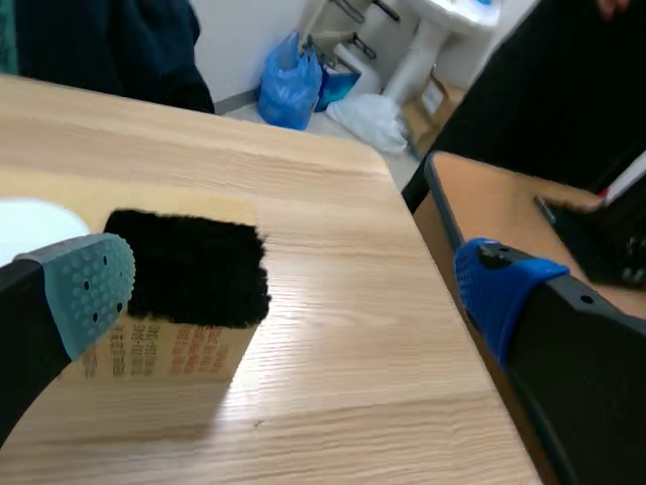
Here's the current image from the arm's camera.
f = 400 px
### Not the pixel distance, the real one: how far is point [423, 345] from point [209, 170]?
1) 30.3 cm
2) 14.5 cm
1) 30.3 cm

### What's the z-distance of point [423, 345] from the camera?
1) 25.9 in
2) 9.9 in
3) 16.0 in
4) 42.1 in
3) 16.0 in

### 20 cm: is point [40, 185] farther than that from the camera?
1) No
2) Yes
2) Yes

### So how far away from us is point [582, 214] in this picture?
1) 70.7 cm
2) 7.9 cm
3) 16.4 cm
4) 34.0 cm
1) 70.7 cm

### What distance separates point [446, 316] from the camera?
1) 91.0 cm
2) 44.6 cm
2) 44.6 cm

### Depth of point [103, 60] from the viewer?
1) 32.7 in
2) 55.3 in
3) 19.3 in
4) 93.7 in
3) 19.3 in

